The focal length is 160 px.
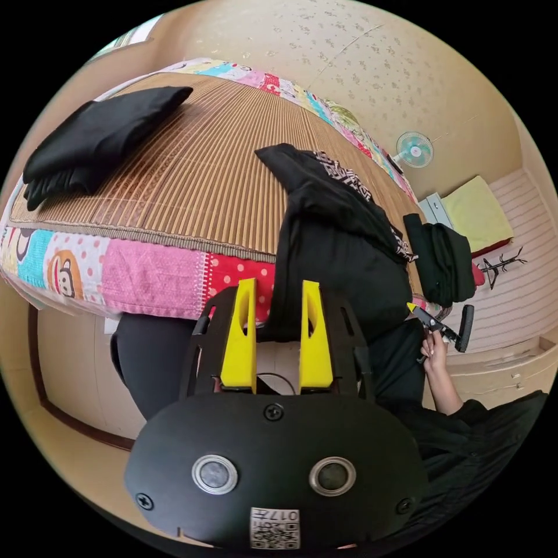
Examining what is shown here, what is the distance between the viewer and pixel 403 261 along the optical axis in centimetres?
51.1

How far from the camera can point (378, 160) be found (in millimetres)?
1033

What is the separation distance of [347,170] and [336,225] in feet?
1.204

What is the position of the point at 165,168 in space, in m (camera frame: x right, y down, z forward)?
(-0.214, -0.214, 0.208)

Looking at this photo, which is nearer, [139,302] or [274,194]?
[139,302]

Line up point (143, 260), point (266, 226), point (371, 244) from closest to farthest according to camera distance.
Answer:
point (143, 260)
point (266, 226)
point (371, 244)

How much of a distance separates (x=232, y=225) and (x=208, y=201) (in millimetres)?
60

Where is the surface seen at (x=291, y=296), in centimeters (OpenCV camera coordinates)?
(1.4, 1.7, 25.5)

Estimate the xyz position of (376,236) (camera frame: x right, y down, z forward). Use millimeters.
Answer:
(270, -142, 413)

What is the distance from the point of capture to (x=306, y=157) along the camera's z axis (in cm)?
36.8

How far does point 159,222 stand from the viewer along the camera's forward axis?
0.189m

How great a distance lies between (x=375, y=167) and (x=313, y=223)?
107.0cm

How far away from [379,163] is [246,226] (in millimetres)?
1473

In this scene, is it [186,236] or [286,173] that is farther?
[286,173]

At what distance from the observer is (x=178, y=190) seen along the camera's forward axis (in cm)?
21.5

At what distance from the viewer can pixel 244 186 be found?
0.914 ft

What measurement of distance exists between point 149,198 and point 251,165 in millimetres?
224

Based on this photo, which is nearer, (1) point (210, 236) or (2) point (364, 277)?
(1) point (210, 236)

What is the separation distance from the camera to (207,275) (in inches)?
8.31

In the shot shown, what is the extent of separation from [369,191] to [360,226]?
34.2 cm

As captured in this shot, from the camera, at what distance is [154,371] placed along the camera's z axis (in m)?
0.166

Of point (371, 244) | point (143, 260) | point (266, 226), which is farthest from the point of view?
point (371, 244)

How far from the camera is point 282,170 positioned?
0.311m
